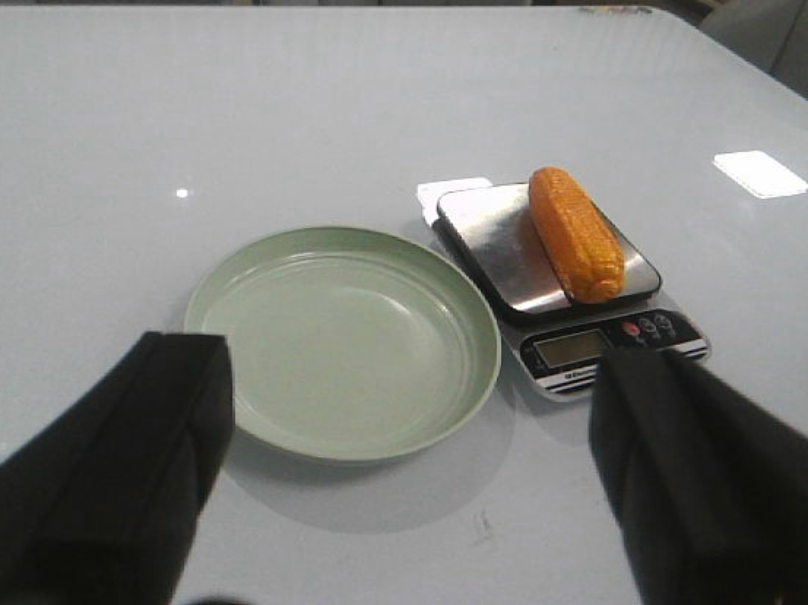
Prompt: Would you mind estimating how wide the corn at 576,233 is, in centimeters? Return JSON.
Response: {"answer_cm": 4.7}

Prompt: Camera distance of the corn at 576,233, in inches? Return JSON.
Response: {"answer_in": 19.3}

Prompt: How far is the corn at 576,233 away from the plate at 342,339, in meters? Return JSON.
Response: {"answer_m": 0.174}

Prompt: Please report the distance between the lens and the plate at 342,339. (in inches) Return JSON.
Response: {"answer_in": 18.4}

